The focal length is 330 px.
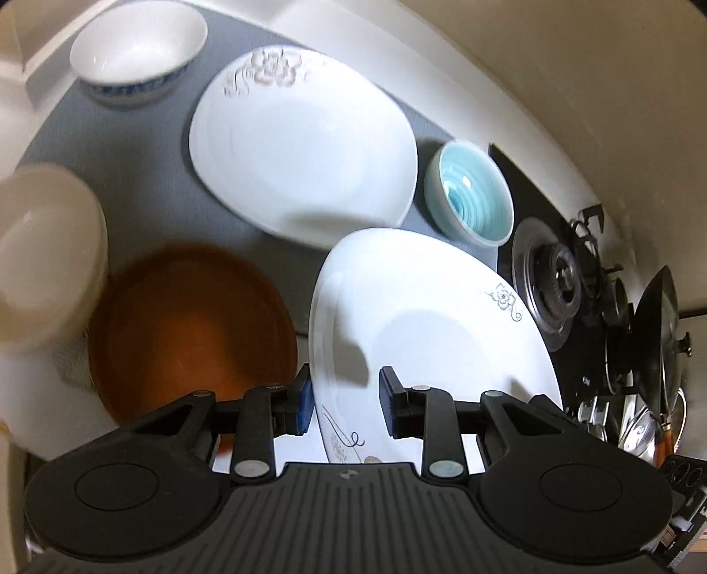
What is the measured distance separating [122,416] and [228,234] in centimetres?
15.3

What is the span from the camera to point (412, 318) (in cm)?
18.8

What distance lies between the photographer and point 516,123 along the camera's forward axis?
0.464 m

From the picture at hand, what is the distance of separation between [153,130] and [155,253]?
0.354 feet

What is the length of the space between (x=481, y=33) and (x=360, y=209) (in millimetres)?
364

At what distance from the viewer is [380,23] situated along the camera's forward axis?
14.25 inches

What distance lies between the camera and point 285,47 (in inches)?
9.72

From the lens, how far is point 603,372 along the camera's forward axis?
0.568 metres

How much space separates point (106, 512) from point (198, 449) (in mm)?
31

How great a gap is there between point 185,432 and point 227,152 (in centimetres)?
22.0

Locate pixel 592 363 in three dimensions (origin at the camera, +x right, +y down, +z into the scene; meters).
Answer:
(0.498, 0.135, 0.533)

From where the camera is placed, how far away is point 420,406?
0.336 ft

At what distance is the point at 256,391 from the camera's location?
99mm

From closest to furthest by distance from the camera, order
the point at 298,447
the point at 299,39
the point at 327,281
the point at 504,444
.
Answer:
the point at 504,444 < the point at 327,281 < the point at 298,447 < the point at 299,39

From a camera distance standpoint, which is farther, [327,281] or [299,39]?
[299,39]

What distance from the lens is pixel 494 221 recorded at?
363 millimetres

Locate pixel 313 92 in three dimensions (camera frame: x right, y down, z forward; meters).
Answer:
(-0.036, -0.205, 0.283)

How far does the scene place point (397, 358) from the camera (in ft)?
0.582

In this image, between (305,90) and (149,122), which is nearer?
(149,122)

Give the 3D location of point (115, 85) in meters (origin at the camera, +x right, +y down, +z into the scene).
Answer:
(-0.165, -0.149, 0.152)

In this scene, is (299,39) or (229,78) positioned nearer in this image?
(229,78)

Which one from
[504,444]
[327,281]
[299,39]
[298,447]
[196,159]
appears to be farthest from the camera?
[299,39]

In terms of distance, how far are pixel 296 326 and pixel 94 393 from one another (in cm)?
16.2
